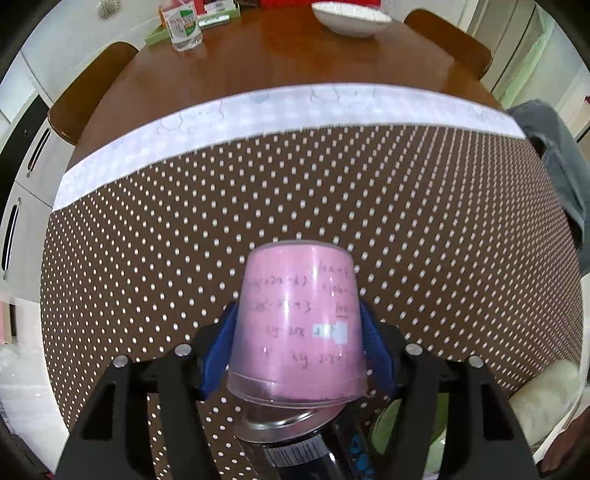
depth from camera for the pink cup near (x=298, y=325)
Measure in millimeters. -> Around 74 millimeters.
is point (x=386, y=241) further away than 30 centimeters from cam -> No
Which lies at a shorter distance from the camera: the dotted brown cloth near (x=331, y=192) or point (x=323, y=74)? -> The dotted brown cloth near (x=331, y=192), by the look of it.
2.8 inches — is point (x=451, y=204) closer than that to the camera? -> No
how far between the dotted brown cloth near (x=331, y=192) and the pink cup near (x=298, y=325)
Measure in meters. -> approx 0.127 meters
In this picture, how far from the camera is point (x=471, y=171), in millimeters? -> I'd estimate 188 millimeters.
